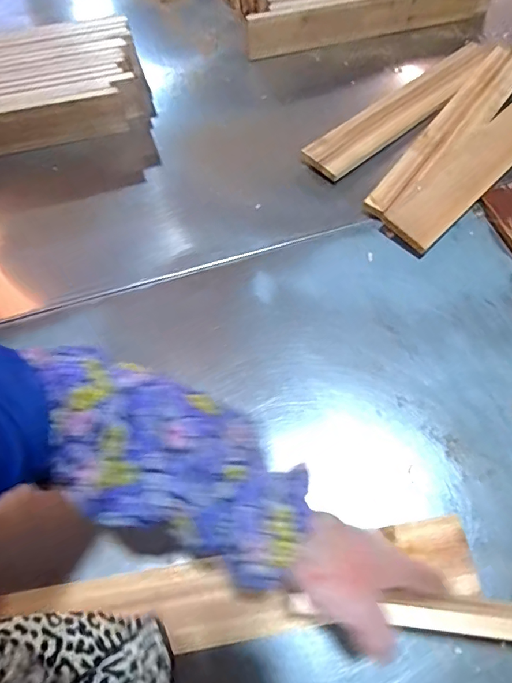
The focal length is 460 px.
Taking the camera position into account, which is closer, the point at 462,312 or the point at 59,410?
the point at 59,410

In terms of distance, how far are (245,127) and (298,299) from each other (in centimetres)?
41.9

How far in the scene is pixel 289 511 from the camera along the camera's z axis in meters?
0.35

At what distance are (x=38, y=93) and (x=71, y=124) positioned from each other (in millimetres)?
69

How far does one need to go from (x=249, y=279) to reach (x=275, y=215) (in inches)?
5.13

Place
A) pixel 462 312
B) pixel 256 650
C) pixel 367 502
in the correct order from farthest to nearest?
pixel 462 312, pixel 367 502, pixel 256 650

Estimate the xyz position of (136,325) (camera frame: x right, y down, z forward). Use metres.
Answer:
(-0.162, -0.022, 0.636)

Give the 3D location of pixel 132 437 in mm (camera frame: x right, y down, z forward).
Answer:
(-89, 69, 341)

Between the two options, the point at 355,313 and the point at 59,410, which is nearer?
the point at 59,410

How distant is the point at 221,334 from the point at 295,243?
184 millimetres

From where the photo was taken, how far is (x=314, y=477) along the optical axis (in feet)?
1.78

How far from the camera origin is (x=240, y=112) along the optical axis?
873 mm

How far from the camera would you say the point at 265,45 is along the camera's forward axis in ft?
2.81

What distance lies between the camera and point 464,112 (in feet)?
2.48

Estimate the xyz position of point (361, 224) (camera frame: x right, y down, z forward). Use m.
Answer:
(0.162, -0.179, 0.692)

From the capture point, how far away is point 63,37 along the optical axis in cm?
79.2

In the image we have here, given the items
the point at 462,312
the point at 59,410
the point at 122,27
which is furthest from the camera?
the point at 122,27

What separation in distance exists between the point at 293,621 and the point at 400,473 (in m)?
0.20

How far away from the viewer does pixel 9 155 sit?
31.05 inches

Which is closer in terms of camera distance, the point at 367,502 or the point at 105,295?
the point at 367,502

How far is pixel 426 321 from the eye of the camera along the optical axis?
616 millimetres

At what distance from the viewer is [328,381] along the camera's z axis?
1.947ft

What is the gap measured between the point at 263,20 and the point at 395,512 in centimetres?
85.7
